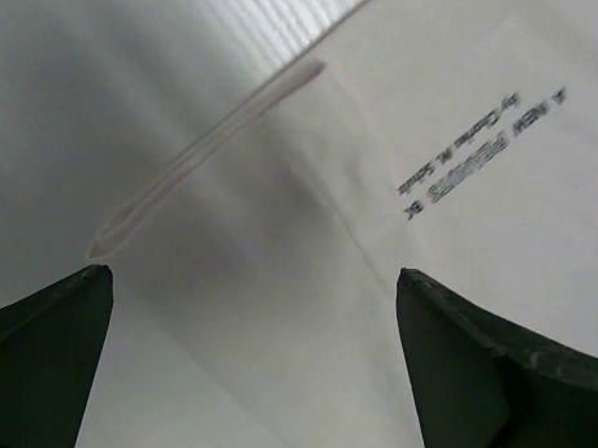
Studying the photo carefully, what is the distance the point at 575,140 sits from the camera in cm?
21.5

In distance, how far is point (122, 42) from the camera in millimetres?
164

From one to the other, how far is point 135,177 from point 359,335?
0.391 feet

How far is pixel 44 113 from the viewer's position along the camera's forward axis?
16.8cm

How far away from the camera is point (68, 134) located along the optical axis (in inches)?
6.76

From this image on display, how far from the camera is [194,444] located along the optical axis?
0.24m

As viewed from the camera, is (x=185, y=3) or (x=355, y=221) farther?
(x=355, y=221)

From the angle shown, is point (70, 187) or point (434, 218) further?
point (434, 218)

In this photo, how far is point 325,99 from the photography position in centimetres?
18.6

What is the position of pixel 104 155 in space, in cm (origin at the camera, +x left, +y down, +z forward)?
(6.9, -2.4, 17.7)

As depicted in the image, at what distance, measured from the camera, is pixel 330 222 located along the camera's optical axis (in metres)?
0.21

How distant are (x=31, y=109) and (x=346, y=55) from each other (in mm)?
110

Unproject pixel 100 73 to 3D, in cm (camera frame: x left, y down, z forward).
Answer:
(6.6, -5.0, 16.7)

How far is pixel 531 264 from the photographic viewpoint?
0.769ft

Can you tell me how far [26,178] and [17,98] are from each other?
0.092 ft

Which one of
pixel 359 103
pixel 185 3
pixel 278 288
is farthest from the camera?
pixel 278 288

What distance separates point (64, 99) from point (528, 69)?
0.17m

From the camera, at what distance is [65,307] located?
0.12 metres

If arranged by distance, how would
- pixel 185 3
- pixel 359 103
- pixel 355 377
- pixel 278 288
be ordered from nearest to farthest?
pixel 185 3 < pixel 359 103 < pixel 278 288 < pixel 355 377

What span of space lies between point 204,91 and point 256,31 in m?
0.03

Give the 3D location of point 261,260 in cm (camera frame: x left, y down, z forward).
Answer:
(1.5, 1.5, 20.6)

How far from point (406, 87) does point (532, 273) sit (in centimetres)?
10.8
